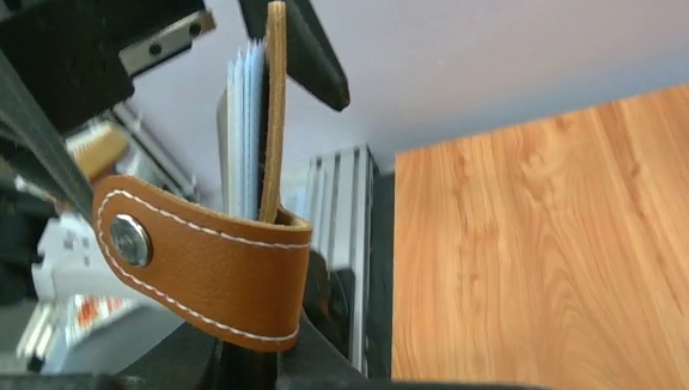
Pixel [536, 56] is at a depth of 63.8 cm.
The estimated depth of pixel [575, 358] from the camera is 46.6 cm.
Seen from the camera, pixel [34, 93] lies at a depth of 18.4 cm.
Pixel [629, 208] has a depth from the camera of 54.3 cm.
